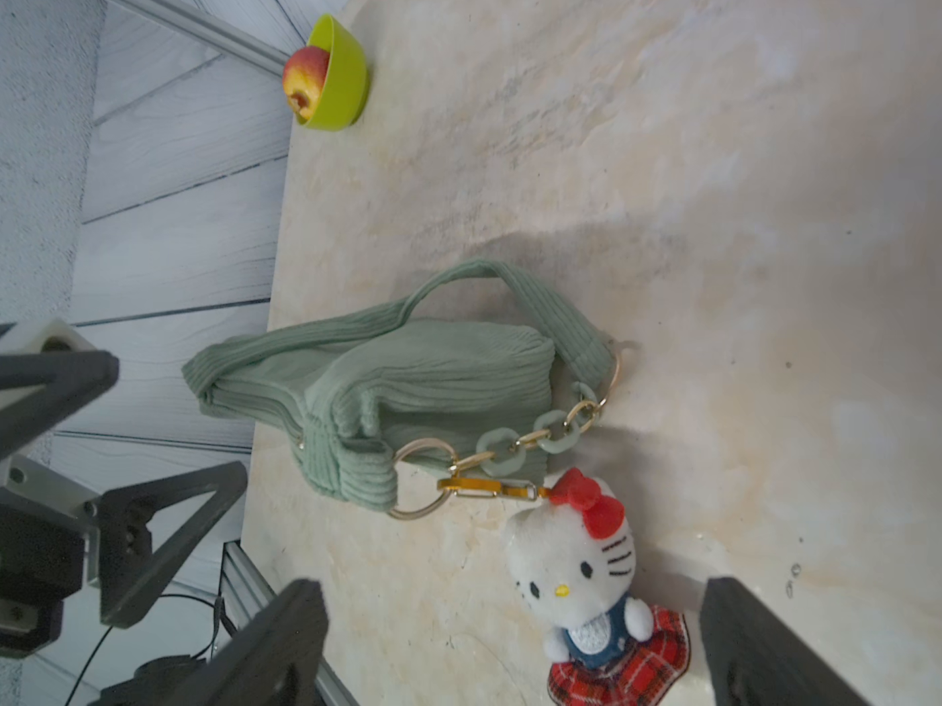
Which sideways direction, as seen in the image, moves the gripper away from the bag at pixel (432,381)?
right
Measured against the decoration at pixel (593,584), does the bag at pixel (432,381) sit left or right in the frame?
left
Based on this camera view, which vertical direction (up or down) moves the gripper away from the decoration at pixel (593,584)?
up
